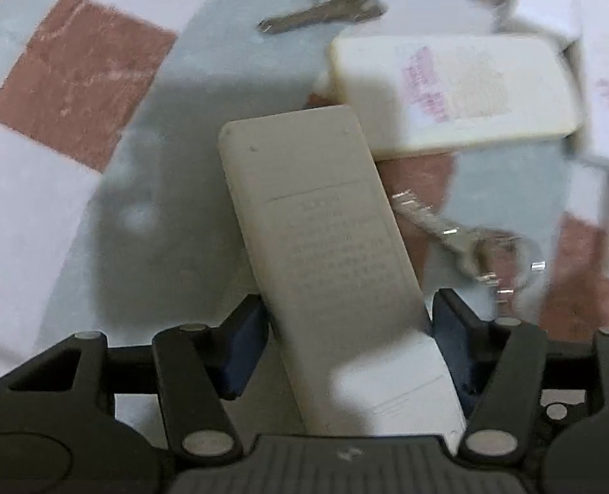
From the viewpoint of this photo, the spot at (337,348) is 13.8 centimetres away.
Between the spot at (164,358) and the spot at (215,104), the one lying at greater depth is the spot at (215,104).
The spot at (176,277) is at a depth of 17.8 centimetres.
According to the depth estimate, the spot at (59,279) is 16.9 centimetres from the camera.
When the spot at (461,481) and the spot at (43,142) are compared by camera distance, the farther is the spot at (43,142).
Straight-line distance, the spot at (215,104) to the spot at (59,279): 9.4 centimetres.
